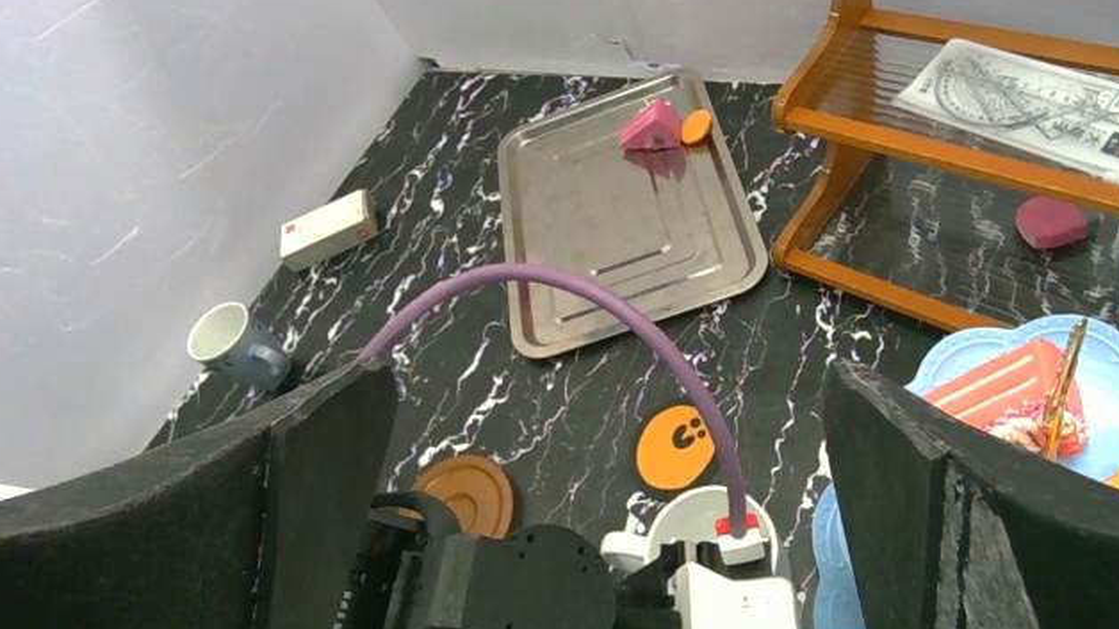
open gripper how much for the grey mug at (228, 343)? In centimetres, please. 6.0
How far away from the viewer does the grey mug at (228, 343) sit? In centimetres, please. 76.5
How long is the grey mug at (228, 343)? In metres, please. 0.102
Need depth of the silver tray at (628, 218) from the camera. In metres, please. 0.818
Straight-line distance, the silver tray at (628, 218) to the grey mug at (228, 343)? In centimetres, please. 42.0
